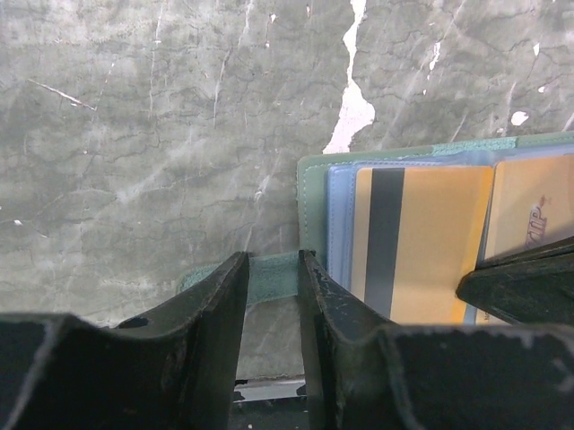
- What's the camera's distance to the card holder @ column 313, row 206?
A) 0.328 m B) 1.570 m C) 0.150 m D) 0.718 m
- C)
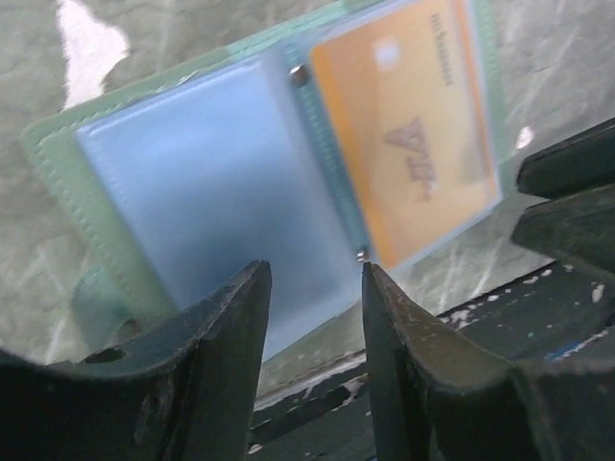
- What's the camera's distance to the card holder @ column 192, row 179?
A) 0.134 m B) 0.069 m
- A)
